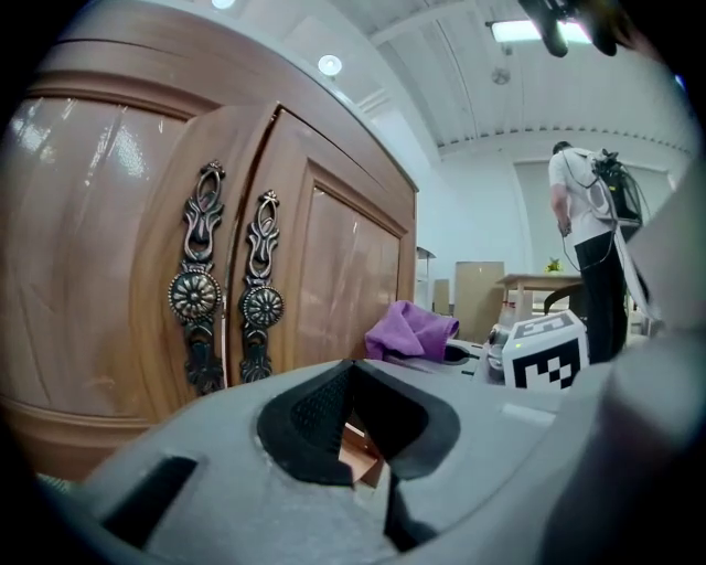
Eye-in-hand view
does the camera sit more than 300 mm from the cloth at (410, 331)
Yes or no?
no
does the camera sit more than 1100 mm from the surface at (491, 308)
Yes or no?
yes
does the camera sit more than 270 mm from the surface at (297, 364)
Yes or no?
no
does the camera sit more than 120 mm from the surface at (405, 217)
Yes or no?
yes
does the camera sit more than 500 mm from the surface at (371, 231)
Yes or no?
no
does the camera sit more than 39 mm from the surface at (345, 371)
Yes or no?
yes
